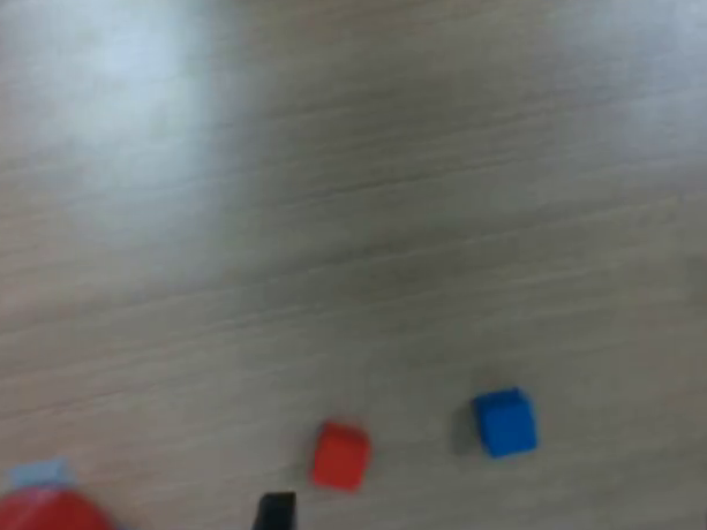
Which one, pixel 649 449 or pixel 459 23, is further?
pixel 649 449

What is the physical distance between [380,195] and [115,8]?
6.52 inches

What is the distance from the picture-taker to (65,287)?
377 millimetres

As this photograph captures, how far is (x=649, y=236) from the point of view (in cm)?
39.0

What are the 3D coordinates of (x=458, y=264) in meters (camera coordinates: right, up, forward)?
(0.057, 0.000, 0.386)

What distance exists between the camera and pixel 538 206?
0.39m

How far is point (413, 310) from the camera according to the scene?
387mm

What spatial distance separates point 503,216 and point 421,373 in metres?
0.10

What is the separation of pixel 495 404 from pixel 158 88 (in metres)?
0.24

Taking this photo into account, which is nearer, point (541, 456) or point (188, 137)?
point (188, 137)

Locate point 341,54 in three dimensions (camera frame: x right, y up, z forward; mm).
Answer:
(-6, 111, 372)

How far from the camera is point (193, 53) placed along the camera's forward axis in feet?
1.21

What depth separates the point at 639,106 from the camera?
383 millimetres

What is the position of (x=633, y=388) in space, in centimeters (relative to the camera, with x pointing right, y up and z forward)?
(15.6, -6.9, 39.7)

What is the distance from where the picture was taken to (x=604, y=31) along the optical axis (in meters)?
0.38

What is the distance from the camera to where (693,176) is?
387 mm

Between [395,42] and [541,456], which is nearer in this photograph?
[395,42]

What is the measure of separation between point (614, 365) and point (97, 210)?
293mm

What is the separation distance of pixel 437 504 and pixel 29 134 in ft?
0.97

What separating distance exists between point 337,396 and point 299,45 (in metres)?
0.19

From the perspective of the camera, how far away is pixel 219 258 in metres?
0.38
